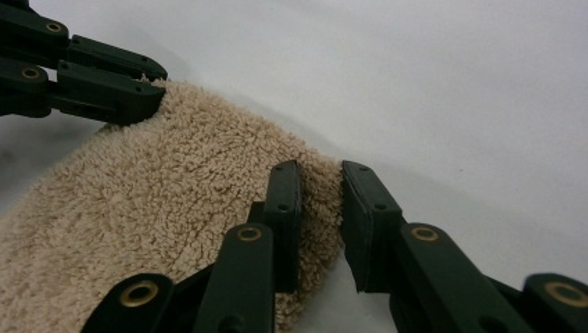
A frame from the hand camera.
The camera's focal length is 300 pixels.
The picture puts the spot at (574, 86) at a depth of 110 millimetres.
The distance of the spot at (574, 86) from the spot at (494, 42) is about 33 millimetres.
Of the spot at (17, 45) and the spot at (103, 255), the one in front from the camera's view is the spot at (103, 255).
The depth of the spot at (494, 42) is 125 millimetres.
